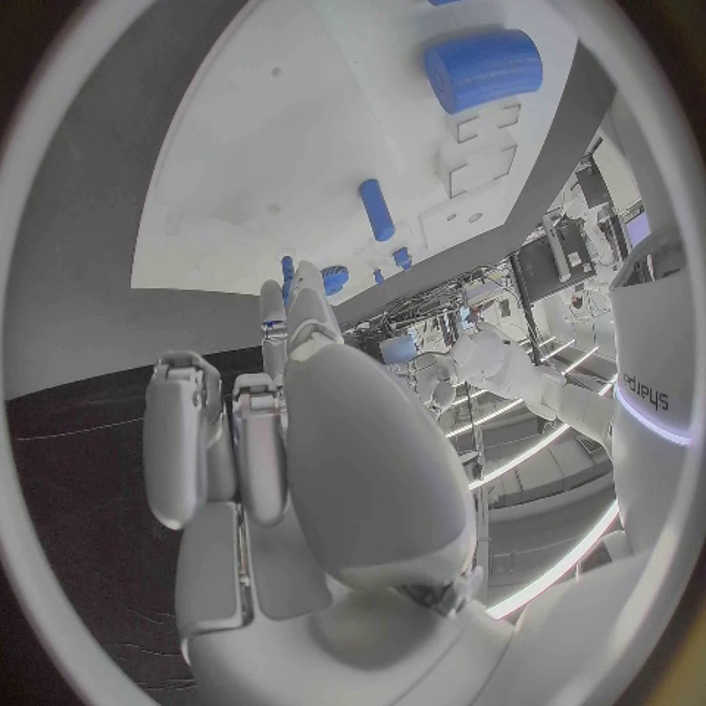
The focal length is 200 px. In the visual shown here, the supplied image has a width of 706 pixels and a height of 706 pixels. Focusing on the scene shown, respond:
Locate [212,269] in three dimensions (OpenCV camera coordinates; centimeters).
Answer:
(-13.9, -6.9, 17.2)

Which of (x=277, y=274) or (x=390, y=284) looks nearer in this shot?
(x=277, y=274)

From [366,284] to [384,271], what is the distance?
0.057 metres

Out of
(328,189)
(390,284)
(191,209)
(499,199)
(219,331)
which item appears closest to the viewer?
(191,209)

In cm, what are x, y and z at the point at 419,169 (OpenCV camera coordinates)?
(6.6, -13.2, 14.3)

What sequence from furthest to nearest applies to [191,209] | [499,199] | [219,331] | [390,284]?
[390,284], [219,331], [499,199], [191,209]

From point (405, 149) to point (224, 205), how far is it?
14.1 centimetres

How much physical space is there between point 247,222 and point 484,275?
2.557 ft

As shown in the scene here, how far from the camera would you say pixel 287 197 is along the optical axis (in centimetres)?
13.4

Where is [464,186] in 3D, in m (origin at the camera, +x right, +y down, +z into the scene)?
(0.111, -0.127, 0.144)

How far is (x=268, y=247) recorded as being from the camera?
0.182 meters

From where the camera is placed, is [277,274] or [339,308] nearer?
[277,274]

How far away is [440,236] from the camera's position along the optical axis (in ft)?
0.885

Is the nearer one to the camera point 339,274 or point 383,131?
point 383,131

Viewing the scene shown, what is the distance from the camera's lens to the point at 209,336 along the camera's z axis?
1.129 feet

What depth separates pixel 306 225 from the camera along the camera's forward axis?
17.2cm

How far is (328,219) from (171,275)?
16.2 centimetres

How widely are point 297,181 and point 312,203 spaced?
1.04 inches

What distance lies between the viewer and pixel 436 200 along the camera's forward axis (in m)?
0.186

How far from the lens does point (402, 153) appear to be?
124 millimetres

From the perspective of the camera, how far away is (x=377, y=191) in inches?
5.41

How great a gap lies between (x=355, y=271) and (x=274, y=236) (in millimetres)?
172

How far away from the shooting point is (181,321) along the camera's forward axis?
240 millimetres
